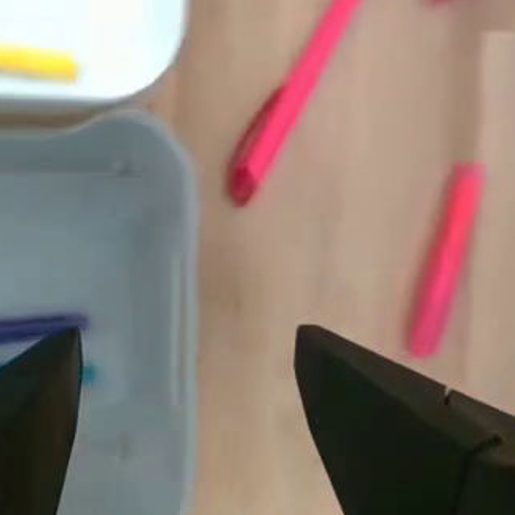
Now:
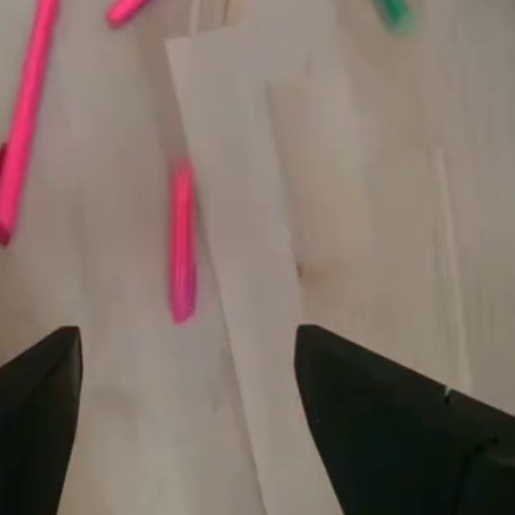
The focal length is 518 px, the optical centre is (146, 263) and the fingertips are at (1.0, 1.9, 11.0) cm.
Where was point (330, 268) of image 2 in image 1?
out of view
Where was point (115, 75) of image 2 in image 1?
[417, 53]
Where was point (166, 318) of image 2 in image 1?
[393, 339]
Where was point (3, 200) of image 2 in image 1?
[260, 150]
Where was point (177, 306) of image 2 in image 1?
[419, 331]
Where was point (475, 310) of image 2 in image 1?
out of view
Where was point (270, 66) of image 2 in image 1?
out of view
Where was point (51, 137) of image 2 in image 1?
[328, 99]
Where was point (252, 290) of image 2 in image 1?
[507, 340]
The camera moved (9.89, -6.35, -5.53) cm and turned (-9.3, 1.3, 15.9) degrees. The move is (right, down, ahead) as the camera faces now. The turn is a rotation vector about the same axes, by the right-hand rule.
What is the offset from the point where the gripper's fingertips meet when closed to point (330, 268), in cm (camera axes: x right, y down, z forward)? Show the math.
In image 1: out of view, so can't triangulate
Depth ≈ 29.4 cm
Right of the camera = (x − centre x) × depth ÷ focal length = (330 − 146) × 29.4 ÷ 518 = 10.4 cm
Down from the camera = (y − centre y) × depth ÷ focal length = (268 − 263) × 29.4 ÷ 518 = 0.3 cm
From the fingertips = (right, down, depth) − fingertips = (10.4, 0.3, 29.4) − (1.0, 1.9, 11.0) = (9.4, -1.6, 18.4) cm
If I closed now, would that point be between the fingertips? no
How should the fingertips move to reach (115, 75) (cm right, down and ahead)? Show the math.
In image 1: (417, 53)
Lens distortion: small
Corrected for the turn = (417, 53) rotated by (9.3, -1.3, -15.9) degrees = (342, -122)
Disparity in x = 342 − 115 = 227 px
Pixels from centre = 342 − 146 = 196 px
Depth = (focal length × move right − pixels from centre × move ahead) ÷ disparity = (518 × 9.89 − 196 × (-5.53)) ÷ 227 = (5123.02 − (-1083.88)) ÷ 227 = 6206.9 ÷ 227 = 27.3 cm
Right of the camera = (x − centre x) × depth ÷ focal length = (115 − 146) × 27.3 ÷ 518 = -1.6 cm
Down from the camera = (y − centre y) × depth ÷ focal length = (75 − 263) × 27.3 ÷ 518 = -9.9 cm
From the fingertips = (right, down, depth) − fingertips = (-1.6, -9.9, 27.3) − (1.0, 1.9, 11.0) = (-2.6, -11.8, 16.3) cm
If I closed now, would that point be between the fingertips? no
